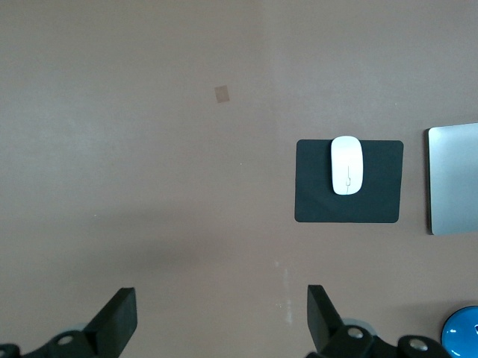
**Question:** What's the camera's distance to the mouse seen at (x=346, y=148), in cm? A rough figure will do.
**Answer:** Approximately 54 centimeters

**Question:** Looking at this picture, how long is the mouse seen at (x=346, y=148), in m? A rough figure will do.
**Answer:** Approximately 0.11 meters

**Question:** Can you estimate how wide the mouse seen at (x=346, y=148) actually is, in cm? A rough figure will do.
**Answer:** Approximately 6 centimeters

